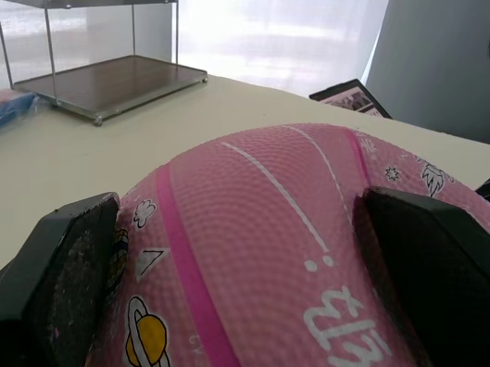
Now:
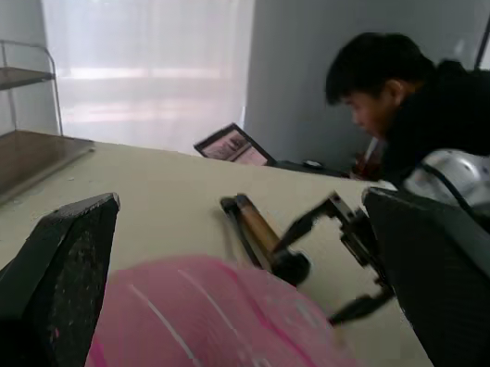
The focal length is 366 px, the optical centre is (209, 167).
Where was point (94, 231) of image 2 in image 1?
on the gripper
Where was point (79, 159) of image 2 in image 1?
[191, 87]
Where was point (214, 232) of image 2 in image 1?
hidden
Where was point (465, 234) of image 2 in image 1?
on the gripper
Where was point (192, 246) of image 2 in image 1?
hidden
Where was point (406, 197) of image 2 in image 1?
on the gripper
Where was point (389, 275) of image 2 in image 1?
on the gripper
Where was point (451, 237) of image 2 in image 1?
on the gripper
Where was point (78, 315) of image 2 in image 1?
on the gripper
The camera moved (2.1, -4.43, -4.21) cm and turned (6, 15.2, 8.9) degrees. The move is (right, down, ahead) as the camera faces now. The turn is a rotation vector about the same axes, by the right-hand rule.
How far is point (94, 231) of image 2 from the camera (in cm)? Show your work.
Same point in image 1: it moves with the camera, so can't triangulate
Depth ≈ 8.2 cm
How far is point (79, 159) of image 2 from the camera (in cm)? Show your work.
Same point in image 1: (191, 87)
Lens distortion: small
With the camera's turn undone = (191, 87) rotated by (-6, -15.2, -8.9) degrees = (82, 135)
Shift in y = 135 - 159 = -24 px
Pixels from centre = 135 - 167 = -32 px
Depth = (focal length × move down - pixels from centre × move ahead) / shift = (366 × (-4.43) - (-32) × (-4.21)) / (-24) = (-1621.38 - 134.72) / (-24) = -1756.1 / (-24) = 73.2 cm
